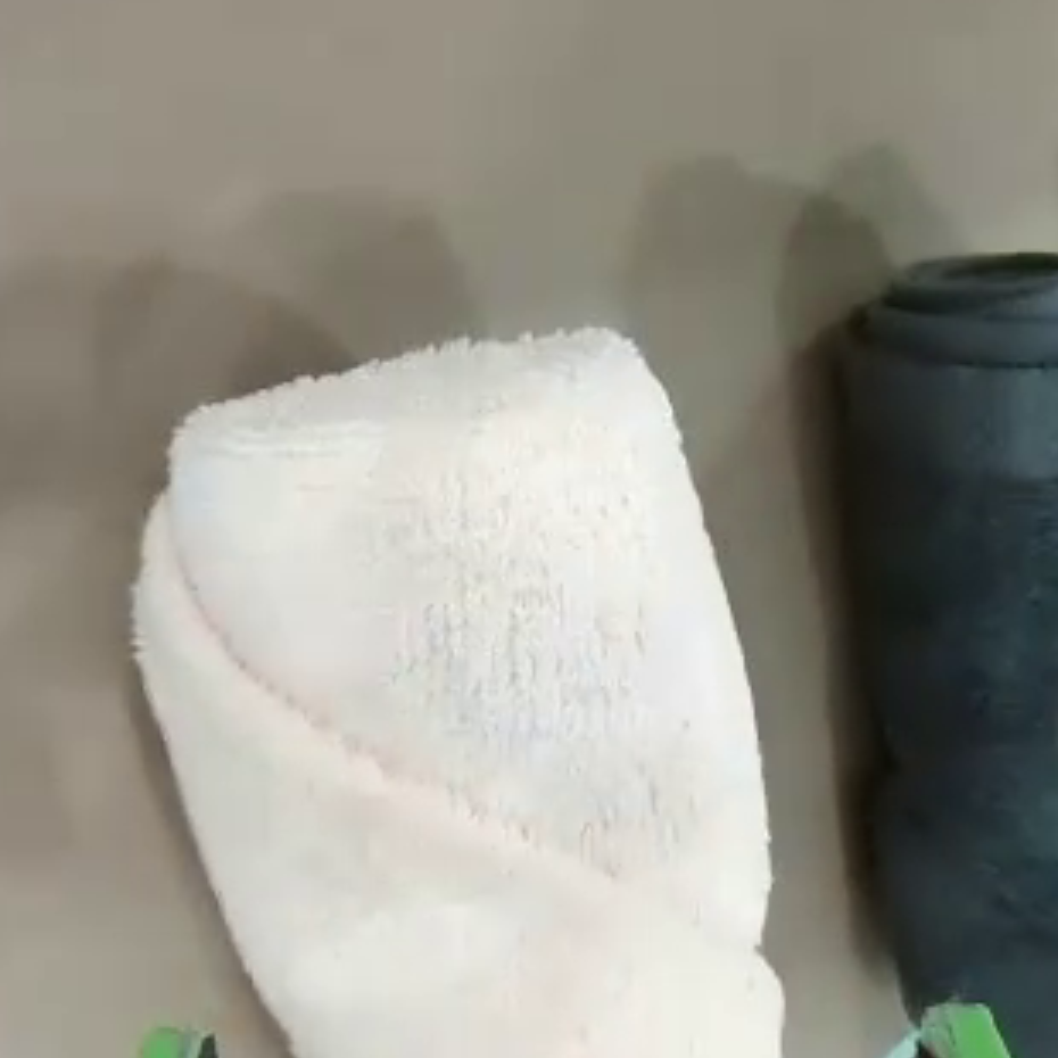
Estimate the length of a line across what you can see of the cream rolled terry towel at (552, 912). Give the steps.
Real size ≈ 7.6 cm
Opposite edges: (259, 996), (768, 851)
Size in the image = √((768 − 259)² + (996 − 851)²) = 529 px
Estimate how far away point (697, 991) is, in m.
0.17
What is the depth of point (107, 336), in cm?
17.0
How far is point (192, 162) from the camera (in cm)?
17.2
